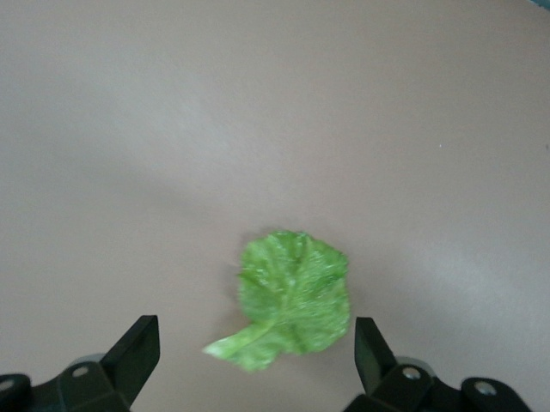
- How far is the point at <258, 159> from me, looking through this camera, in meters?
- 0.345 meters
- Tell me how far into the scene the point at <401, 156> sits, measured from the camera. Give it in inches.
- 13.4 inches
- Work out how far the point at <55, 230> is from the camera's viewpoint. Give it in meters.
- 0.352 meters
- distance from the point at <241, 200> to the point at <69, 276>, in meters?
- 0.202 meters
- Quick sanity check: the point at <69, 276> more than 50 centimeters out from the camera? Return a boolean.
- False
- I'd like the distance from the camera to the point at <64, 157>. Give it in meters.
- 0.351 meters
